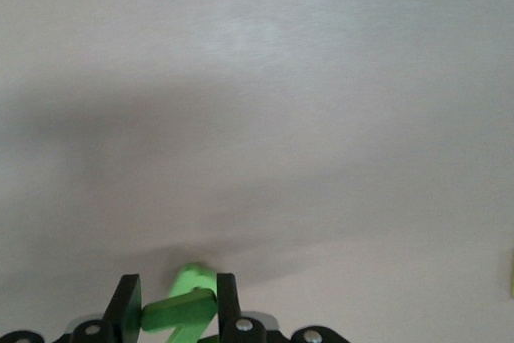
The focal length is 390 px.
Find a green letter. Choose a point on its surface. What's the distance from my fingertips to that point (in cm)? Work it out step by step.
Where the fingertips would meet: pixel (178, 293), depth ≈ 16.4 cm
Green letter: pixel (184, 336), depth ≈ 14.6 cm
Forward = object depth - fingertip depth = 14.6 - 16.4 = -1.8 cm
Right of the fingertips ≈ 0.4 cm
Down from the fingertips ≈ 1.0 cm
Total distance = sqrt(forward^2 + right^2 + down^2) = sqrt((-1.8)^2 + 0.4^2 + 1.0^2) = 2.1 cm
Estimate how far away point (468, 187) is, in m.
0.20
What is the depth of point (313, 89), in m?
0.19
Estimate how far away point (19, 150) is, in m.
0.19
